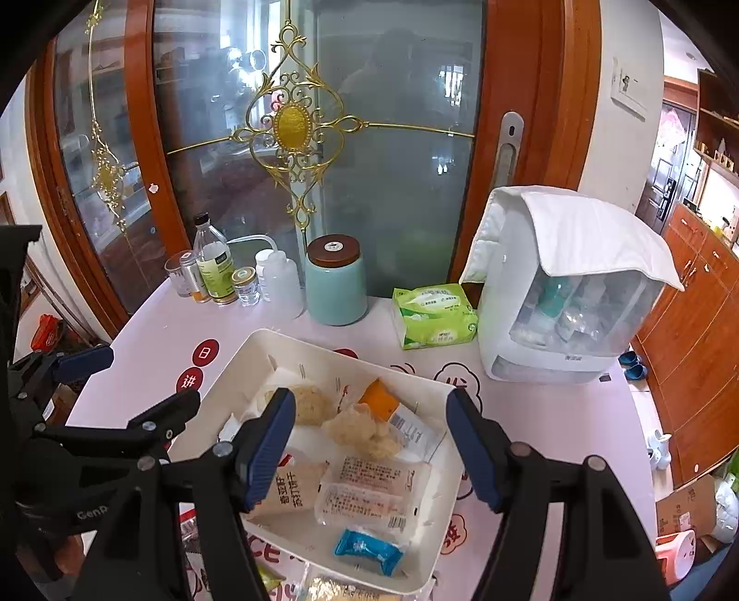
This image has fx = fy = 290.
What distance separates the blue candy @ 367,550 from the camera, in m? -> Around 0.235 metres.
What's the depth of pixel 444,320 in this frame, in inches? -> It's roughly 17.4 inches from the lens.
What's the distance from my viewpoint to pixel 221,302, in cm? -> Around 53.9 centimetres.
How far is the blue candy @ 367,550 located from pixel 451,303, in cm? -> About 37.9 centimetres apart.
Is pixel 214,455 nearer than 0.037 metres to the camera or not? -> no
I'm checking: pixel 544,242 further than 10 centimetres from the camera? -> yes
